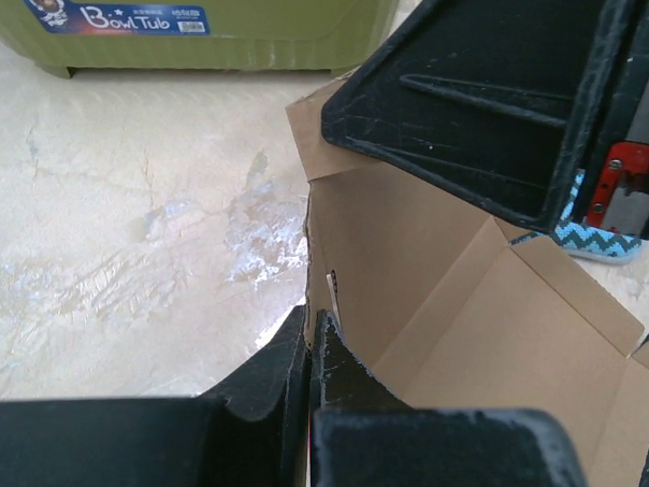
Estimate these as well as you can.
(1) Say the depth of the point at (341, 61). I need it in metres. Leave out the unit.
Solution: 0.365
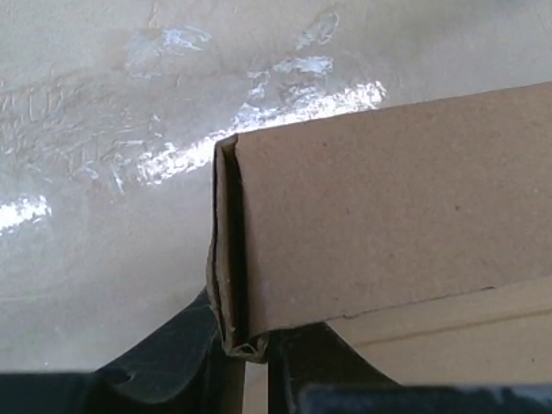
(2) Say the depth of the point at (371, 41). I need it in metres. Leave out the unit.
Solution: 0.297
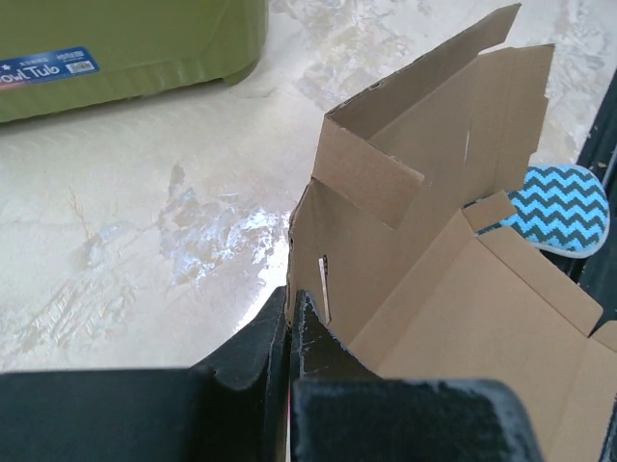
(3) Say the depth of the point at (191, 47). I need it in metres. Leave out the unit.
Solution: 0.319
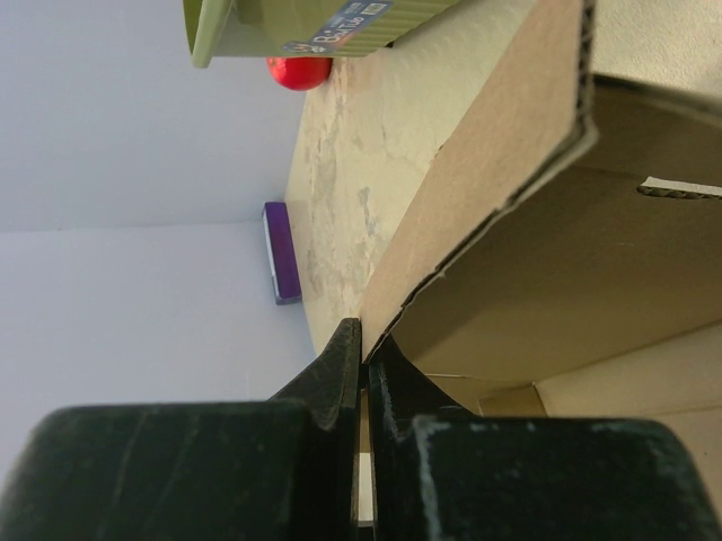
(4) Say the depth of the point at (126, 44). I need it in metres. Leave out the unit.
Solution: 0.518
